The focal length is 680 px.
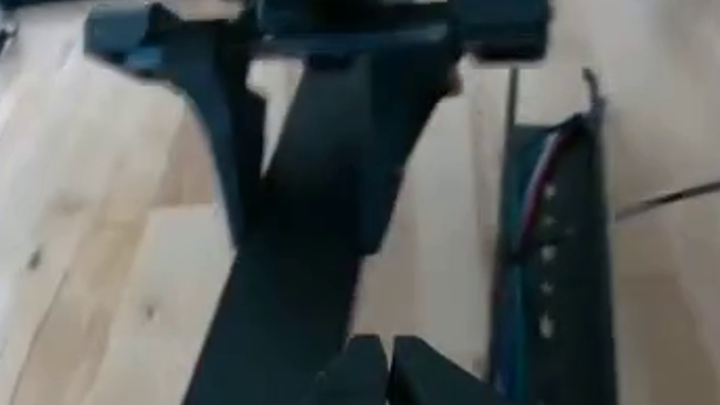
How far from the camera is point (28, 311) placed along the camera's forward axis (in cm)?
40.1

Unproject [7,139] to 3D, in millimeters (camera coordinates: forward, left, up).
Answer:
(541, 288, 52)

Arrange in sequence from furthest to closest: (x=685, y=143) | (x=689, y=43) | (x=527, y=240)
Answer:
(x=689, y=43)
(x=685, y=143)
(x=527, y=240)

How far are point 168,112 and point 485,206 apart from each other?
0.882 ft

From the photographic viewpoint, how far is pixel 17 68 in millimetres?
628

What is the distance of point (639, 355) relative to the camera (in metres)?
0.334

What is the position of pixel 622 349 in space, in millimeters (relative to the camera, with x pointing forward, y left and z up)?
(338, -129, -73)

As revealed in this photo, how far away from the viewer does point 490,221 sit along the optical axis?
41.1cm

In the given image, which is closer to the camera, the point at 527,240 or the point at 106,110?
the point at 527,240

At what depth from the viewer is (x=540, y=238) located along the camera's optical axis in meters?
0.371

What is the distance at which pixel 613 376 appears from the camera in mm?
305

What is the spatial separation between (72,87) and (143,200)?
190mm

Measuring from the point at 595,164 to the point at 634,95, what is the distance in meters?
0.105

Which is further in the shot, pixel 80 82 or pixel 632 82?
pixel 80 82

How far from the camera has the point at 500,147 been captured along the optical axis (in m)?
0.459

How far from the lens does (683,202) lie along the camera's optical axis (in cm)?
40.3

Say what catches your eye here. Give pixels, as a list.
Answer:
- cables (538, 177)

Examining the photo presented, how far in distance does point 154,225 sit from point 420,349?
37.6 cm
